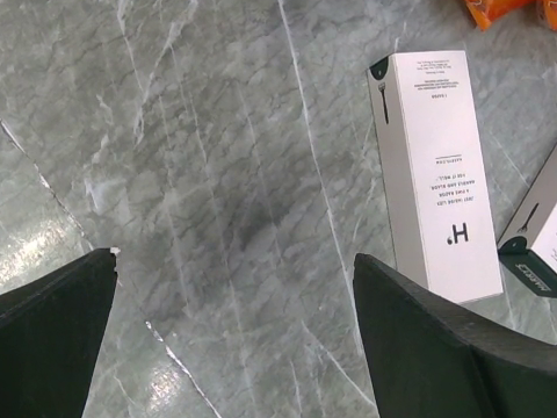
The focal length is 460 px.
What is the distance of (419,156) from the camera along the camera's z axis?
29.4 centimetres

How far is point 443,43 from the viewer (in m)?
0.347

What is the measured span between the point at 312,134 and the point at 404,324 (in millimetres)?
219

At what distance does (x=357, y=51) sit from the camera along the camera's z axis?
0.323 m

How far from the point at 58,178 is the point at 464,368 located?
243mm

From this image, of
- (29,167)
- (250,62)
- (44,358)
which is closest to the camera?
(44,358)

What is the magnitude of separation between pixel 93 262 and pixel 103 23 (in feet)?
0.649

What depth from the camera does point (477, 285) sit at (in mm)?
301

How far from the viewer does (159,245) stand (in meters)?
0.271

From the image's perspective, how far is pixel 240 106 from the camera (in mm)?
293

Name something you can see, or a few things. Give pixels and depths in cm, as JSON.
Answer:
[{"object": "white box", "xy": [433, 171], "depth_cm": 29.6}]

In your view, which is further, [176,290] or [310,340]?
[310,340]

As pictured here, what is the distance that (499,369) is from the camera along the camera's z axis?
0.064 metres

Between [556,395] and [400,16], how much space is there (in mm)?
332

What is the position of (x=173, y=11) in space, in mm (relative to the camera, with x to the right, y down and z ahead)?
(-66, -125, 282)

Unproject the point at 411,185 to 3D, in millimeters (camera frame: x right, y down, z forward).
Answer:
(84, -15, 294)

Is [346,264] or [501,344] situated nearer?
[501,344]

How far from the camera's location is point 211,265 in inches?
11.03
